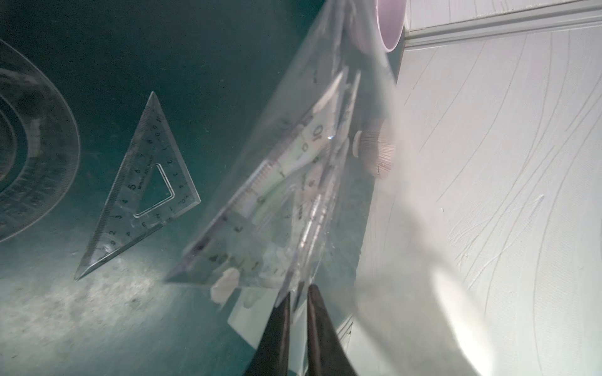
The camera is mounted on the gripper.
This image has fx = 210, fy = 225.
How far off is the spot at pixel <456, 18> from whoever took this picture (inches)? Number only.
18.2

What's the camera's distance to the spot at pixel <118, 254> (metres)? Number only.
0.141

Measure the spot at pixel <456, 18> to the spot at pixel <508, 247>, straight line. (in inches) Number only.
18.7

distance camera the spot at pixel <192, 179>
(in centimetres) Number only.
17.1

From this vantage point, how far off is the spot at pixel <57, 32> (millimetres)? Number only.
104

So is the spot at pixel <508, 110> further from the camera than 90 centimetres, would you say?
No.

